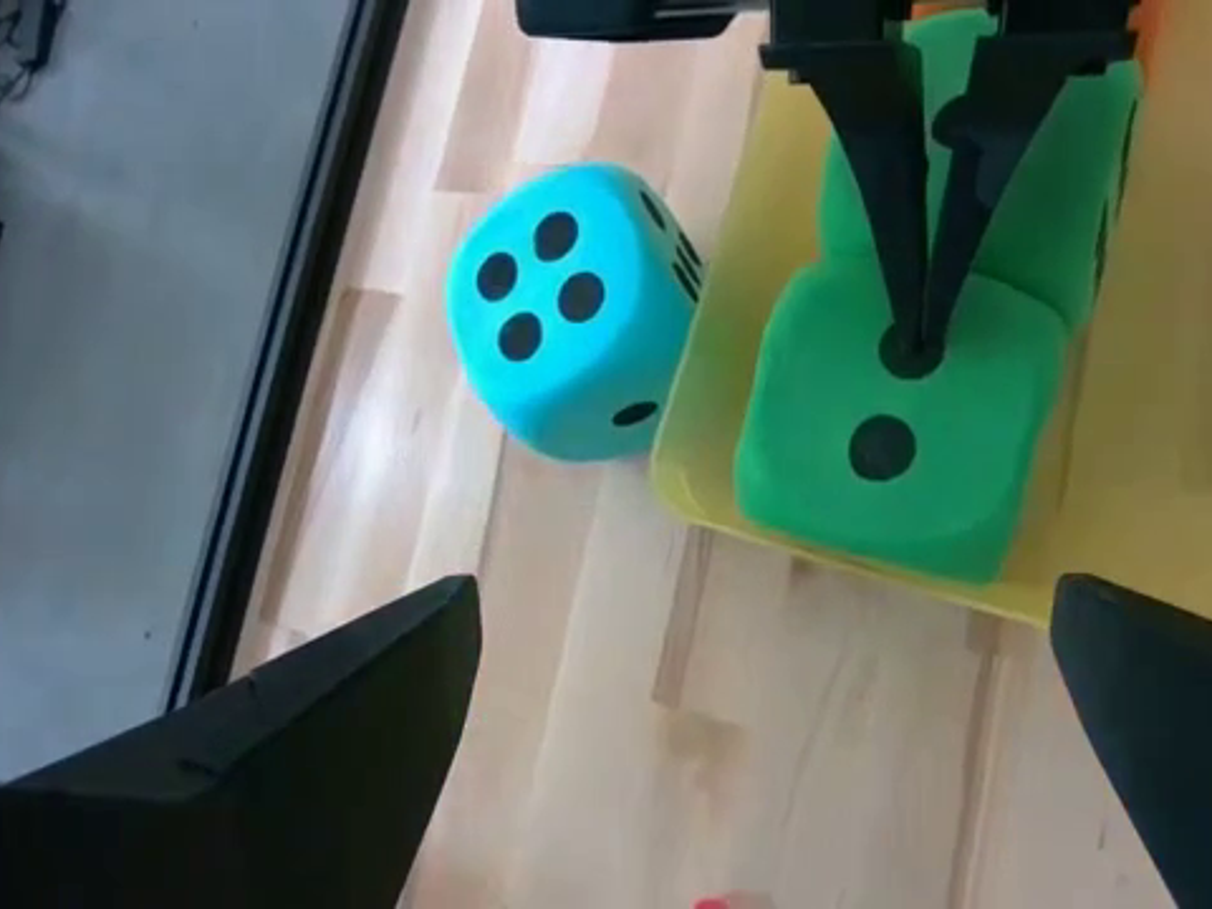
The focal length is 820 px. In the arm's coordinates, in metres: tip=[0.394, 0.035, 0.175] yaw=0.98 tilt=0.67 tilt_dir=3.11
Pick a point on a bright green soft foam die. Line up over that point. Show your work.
Bright green soft foam die: pixel (882, 458)
Spot straight below the gripper: (941, 620)
Error right in the image ≈ -0.003 m
Error up in the image ≈ 0.040 m
Image right, in the arm's axes = (cos(yaw), sin(yaw)) = (cos(0.98), sin(0.98)) = (0.557, 0.830)
Image up, in the arm's axes = (-sin(yaw), cos(yaw)) = (-0.830, 0.557)
Move = error right * image right + error up * image up = -0.003 * (0.557, 0.830) + 0.040 * (-0.830, 0.557) = (-0.035, 0.020) m
New position = tip + move = (0.394, 0.035) + (-0.035, 0.020) = (0.359, 0.055) m
Distance to move = sqrt((-0.035)^2 + 0.020^2) = 0.040 m
Lined up to begin with (within 0.02 m)? 0.040 >= 0.02, so no
